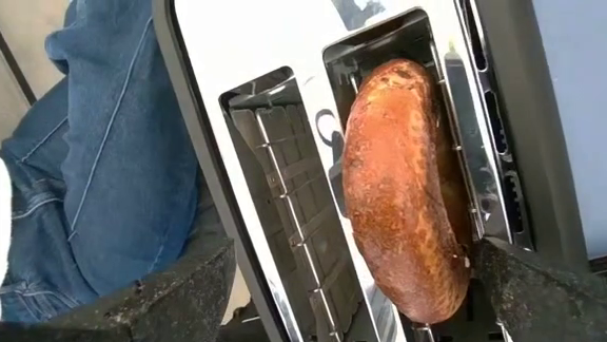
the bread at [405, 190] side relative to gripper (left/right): right
